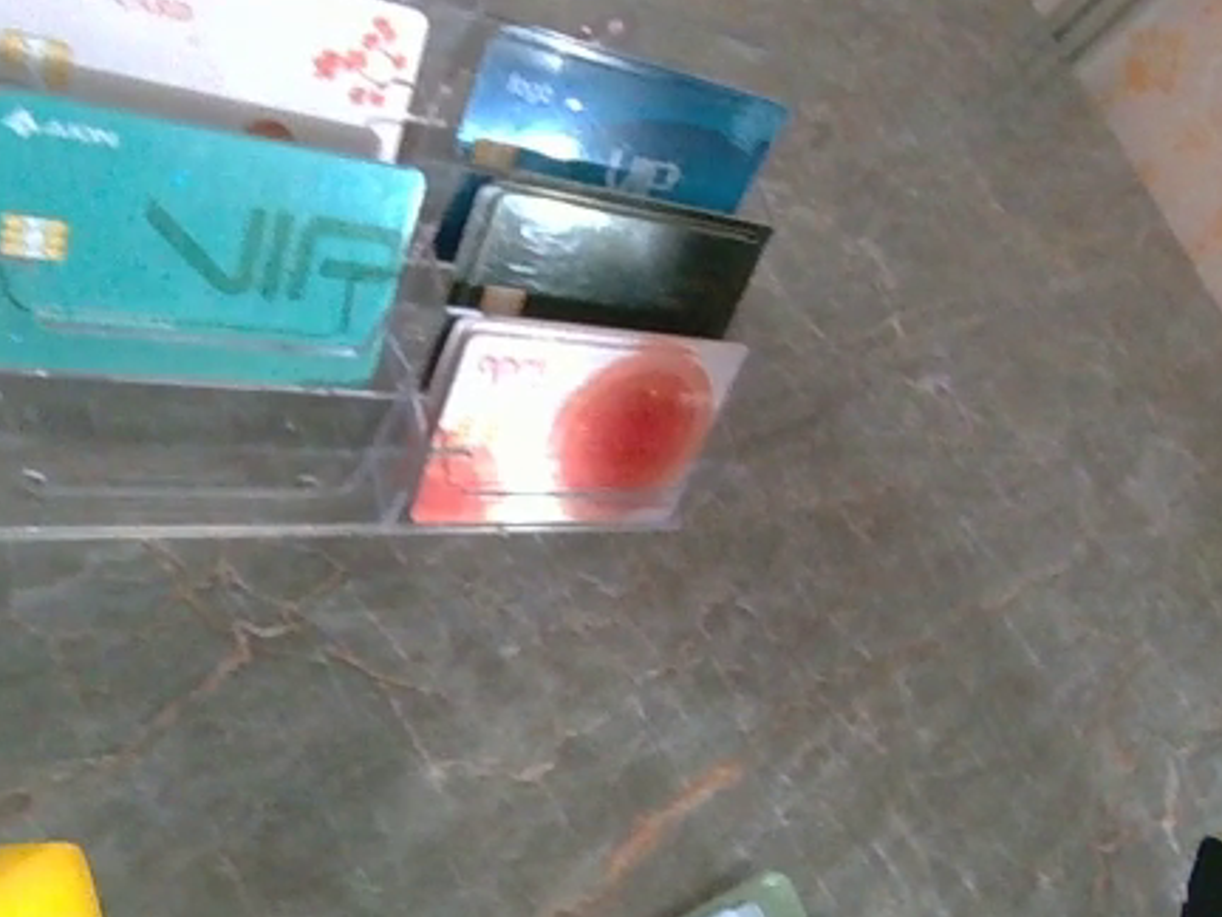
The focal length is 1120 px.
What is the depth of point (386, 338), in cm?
26.2
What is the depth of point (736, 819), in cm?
29.7
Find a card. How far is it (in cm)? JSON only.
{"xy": [145, 247], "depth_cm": 22.3}
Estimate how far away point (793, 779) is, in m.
0.315
